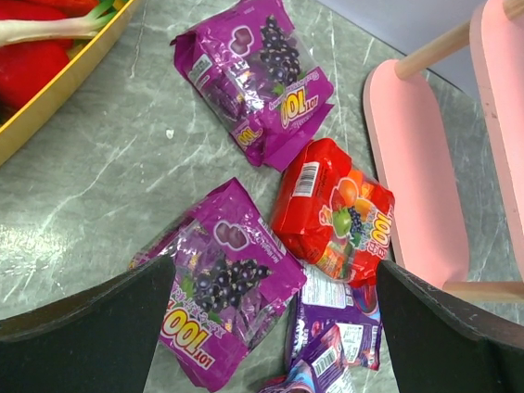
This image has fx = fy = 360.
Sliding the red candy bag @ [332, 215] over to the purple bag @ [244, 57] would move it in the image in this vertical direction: up.
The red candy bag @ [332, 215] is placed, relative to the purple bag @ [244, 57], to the right in this shot.
